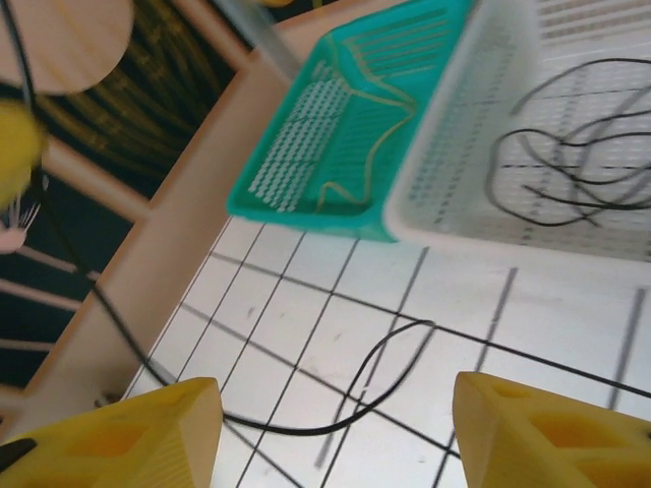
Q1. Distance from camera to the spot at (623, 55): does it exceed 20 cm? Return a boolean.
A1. True

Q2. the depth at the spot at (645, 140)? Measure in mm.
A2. 370

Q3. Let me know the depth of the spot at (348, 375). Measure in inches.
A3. 17.1

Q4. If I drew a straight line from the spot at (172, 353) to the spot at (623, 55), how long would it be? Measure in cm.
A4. 70.5

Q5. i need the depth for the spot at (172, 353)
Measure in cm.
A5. 63.4

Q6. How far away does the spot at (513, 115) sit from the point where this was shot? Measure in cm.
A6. 46.9

